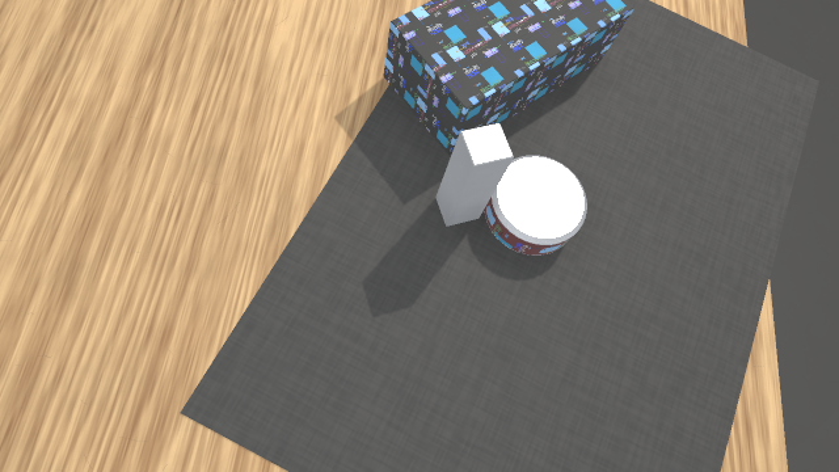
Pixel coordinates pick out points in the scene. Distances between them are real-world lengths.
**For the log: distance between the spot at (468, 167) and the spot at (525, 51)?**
Approx. 14 cm

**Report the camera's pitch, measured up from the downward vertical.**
Approx. 23 degrees

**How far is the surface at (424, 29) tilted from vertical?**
Approx. 90 degrees

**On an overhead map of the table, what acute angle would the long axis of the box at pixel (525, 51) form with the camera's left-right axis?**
Approx. 37 degrees

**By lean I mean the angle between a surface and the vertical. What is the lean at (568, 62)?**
Approx. 0 degrees

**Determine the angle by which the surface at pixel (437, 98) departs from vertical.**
Approx. 0 degrees

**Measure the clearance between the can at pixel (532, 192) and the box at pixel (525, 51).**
Approx. 4 cm

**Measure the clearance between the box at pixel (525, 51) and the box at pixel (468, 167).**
Approx. 4 cm

